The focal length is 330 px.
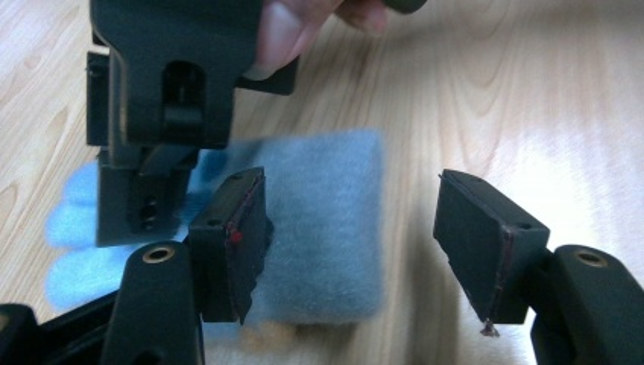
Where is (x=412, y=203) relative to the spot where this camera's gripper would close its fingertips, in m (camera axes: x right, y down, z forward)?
(0.024, 0.000, 0.010)

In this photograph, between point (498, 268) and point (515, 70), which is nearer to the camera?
point (498, 268)

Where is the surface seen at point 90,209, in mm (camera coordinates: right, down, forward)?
(-91, 10, 129)

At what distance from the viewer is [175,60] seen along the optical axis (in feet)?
0.218

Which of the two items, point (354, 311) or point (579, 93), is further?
point (579, 93)

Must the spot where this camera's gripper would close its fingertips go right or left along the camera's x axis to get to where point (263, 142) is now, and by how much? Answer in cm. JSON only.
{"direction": "left", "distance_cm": 3.5}

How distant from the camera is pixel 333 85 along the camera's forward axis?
15.9 cm

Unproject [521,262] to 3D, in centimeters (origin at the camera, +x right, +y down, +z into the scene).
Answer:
(4.1, 1.6, 6.7)

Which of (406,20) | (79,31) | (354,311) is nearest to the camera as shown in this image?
(354,311)

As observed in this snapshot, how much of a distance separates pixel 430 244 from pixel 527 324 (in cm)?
3.6

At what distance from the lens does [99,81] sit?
12.6 centimetres

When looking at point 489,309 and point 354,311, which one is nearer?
point 489,309

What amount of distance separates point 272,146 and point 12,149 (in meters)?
0.162

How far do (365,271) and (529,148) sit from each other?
7.9 centimetres

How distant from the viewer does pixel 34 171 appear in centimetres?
17.4

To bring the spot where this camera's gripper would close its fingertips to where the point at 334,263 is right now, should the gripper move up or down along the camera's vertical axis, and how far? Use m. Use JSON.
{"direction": "down", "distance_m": 0.019}

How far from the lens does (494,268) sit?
70 mm

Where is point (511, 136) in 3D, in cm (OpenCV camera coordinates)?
(7.4, -1.8, 12.8)

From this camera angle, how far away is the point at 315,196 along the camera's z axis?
122mm

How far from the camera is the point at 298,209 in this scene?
0.116 m

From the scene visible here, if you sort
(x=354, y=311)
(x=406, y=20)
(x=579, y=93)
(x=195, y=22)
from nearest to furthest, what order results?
(x=195, y=22) < (x=354, y=311) < (x=579, y=93) < (x=406, y=20)

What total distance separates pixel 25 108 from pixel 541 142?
0.916ft

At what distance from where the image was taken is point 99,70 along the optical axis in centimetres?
12.3

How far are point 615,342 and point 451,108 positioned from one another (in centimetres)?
10.9

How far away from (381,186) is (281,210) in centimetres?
4.1

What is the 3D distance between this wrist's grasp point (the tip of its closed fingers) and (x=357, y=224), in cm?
0.8

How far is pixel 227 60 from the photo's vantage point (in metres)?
0.071
